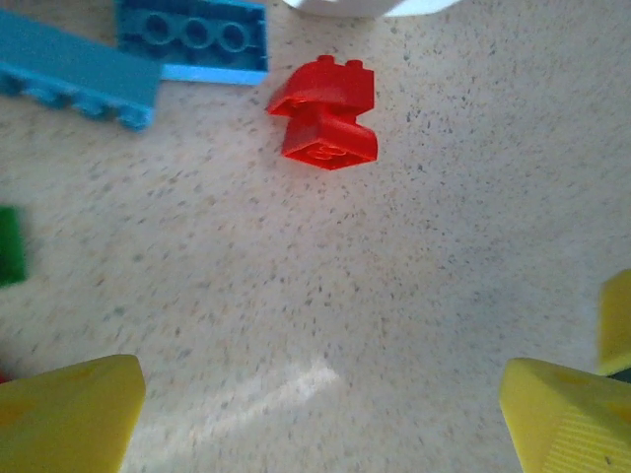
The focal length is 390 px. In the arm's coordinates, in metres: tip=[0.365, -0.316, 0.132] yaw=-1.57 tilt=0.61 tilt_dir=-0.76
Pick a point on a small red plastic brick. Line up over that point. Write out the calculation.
Small red plastic brick: pixel (322, 99)
Going straight down, the gripper lands at: (224, 292)
Gap right in the image ≈ 0.040 m
Gap up in the image ≈ 0.095 m
Image right, in the arm's axes = (cos(yaw), sin(yaw)) = (cos(-1.57), sin(-1.57)) = (0.001, -1.000)
Image up, in the arm's axes = (-sin(yaw), cos(yaw)) = (1.000, 0.001)
Move = gap right × image right + gap up × image up = 0.040 × (0.001, -1.000) + 0.095 × (1.000, 0.001) = (0.095, -0.040) m
New position = tip + move = (0.365, -0.316) + (0.095, -0.040) = (0.460, -0.356) m
Length of the move = √(0.095² + (-0.040)²) = 0.103 m
Lined up before the move (within 0.02 m)? 0.103 ≥ 0.02, so no
